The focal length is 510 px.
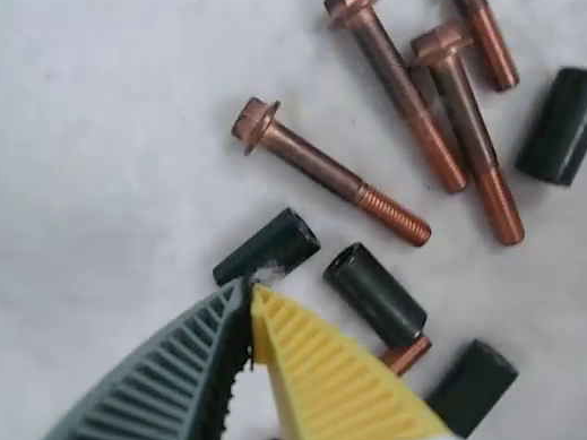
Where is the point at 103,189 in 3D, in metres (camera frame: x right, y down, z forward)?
(-0.069, -0.011, 0.186)

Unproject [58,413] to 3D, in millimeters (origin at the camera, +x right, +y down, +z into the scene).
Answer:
(-88, 73, 192)

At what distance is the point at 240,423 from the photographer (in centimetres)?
19.2

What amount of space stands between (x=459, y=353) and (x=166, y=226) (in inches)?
4.58

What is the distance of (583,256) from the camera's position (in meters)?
0.18

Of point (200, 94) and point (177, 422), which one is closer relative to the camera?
point (177, 422)

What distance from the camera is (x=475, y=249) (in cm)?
18.5

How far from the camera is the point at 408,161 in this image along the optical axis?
183 mm

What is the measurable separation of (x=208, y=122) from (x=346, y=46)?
56mm

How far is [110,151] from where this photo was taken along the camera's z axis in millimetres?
185

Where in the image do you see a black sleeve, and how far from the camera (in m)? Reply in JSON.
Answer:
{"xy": [267, 246], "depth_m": 0.169}

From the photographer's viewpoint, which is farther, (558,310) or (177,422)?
(558,310)

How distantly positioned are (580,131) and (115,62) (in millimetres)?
160

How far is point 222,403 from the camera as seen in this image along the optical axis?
0.324 feet

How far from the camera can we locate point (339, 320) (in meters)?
0.19

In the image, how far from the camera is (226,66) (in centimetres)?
18.2

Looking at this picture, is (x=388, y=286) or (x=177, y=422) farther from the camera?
(x=388, y=286)

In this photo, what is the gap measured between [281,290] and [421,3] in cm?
11.3
